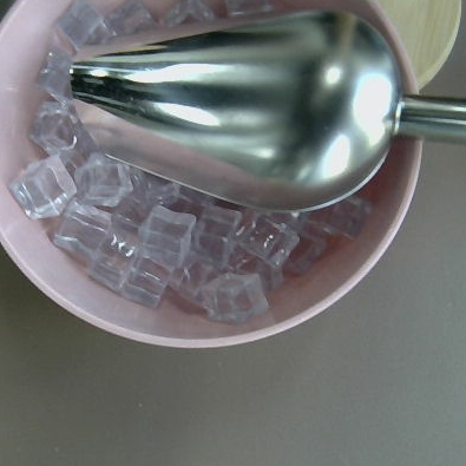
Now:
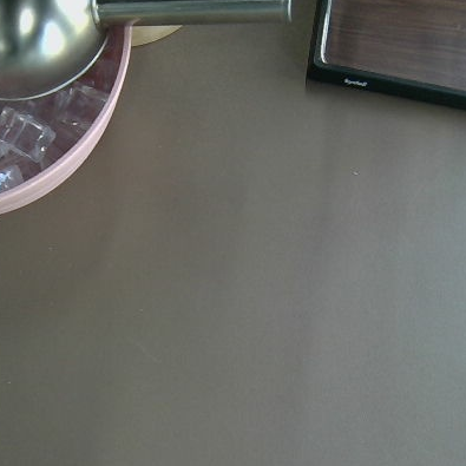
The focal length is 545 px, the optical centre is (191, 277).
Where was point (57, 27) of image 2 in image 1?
[347, 140]
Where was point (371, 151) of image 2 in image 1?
out of view
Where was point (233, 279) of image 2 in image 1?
[454, 392]
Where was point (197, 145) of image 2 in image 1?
[422, 235]
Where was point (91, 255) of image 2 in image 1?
[299, 352]
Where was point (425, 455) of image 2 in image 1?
out of view
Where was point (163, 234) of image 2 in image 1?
[379, 334]
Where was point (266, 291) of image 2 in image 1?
out of view
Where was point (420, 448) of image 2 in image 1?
out of view
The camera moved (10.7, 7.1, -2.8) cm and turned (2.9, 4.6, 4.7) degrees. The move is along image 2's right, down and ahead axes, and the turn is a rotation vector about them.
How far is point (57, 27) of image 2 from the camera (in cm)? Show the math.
Match in image 1: (347, 140)
Lens distortion: small
With the camera's turn undone = (347, 140) rotated by (-2.9, -4.6, -4.7) degrees = (289, 161)
Parallax in x = 289 − 57 = 232 px
Pixels from centre = 289 − 191 = 98 px
Depth = (focal length × move right − pixels from centre × move ahead) / parallax = (545 × 10.7 − 98 × (-2.8)) / 232 = (5831.5 − (-274.4)) / 232 = 6105.9 / 232 = 26.3 cm
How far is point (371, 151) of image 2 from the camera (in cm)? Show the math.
Match in image 1: out of view, so can't triangulate
Depth by eye ≈ 37.8 cm
